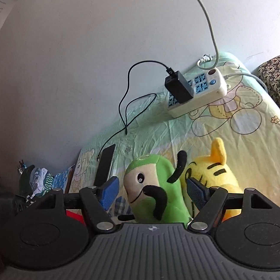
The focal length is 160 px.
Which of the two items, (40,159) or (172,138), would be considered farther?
(40,159)

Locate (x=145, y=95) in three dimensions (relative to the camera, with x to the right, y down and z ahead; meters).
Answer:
(0.018, -0.165, 0.585)

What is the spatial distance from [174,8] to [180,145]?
393 mm

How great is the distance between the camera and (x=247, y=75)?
307 mm

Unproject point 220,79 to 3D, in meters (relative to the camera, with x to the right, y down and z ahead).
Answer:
(0.182, -0.139, 0.315)

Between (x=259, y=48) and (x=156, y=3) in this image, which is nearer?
(x=156, y=3)

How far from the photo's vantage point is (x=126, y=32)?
0.411 metres

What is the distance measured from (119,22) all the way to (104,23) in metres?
0.046

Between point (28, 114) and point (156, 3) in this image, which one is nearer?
point (156, 3)

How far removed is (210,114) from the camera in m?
0.332

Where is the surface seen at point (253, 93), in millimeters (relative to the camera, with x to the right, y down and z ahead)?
(238, -101, 270)

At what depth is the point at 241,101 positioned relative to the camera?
28.5 centimetres

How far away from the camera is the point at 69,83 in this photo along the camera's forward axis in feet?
1.791

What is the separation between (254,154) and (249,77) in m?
0.216

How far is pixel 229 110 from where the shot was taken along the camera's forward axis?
298mm

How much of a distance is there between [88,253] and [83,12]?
551 millimetres

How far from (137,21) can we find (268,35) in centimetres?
46.1

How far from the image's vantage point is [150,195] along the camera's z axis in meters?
0.135

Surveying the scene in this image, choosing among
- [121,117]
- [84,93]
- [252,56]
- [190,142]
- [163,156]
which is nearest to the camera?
[190,142]

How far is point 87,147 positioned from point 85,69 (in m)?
0.370

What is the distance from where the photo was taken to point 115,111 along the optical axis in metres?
0.645

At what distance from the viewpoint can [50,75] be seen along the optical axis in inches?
20.41

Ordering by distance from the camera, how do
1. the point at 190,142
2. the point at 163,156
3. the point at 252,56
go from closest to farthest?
the point at 190,142
the point at 163,156
the point at 252,56
